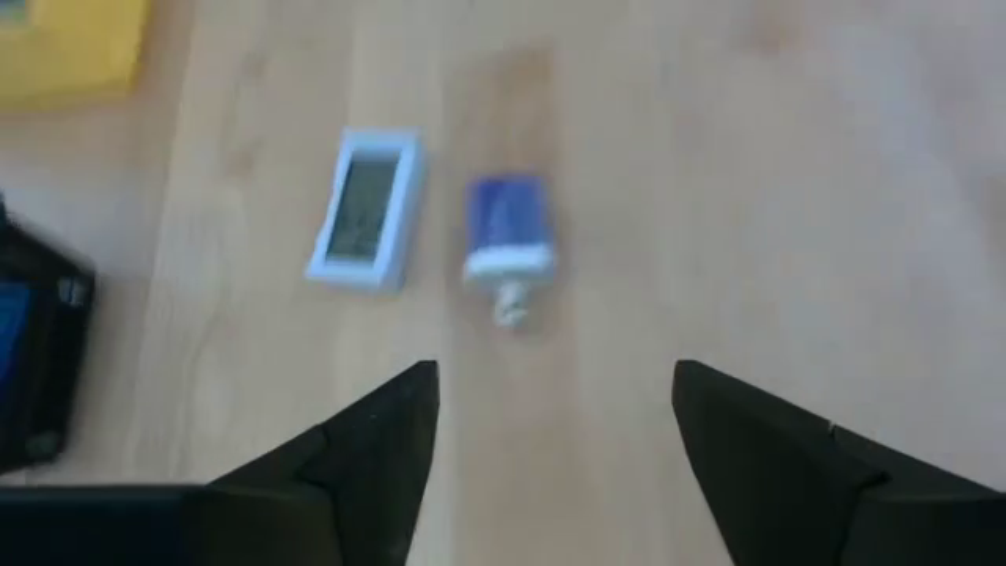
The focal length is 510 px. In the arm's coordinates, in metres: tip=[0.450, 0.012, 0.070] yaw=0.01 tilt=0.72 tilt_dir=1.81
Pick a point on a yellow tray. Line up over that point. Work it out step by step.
Yellow tray: at (71, 41)
Spot straight below the gripper: (576, 412)
Offset right in the image ≈ -0.220 m
Offset up in the image ≈ 0.165 m
Image right, in the arm's axes = (cos(yaw), sin(yaw)) = (cos(0.01), sin(0.01)) = (1.000, 0.010)
Image up, in the arm's axes = (-sin(yaw), cos(yaw)) = (-0.010, 1.000)
Move = offset right * image right + offset up * image up = -0.220 * (1.000, 0.010) + 0.165 * (-0.010, 1.000) = (-0.222, 0.163) m
Target = tip + move = (0.450, 0.012) + (-0.222, 0.163) = (0.228, 0.175) m
Distance to move = sqrt((-0.222)^2 + 0.163^2) = 0.275 m
Already lined up (within 0.02 m)? 0.275 >= 0.02, so no
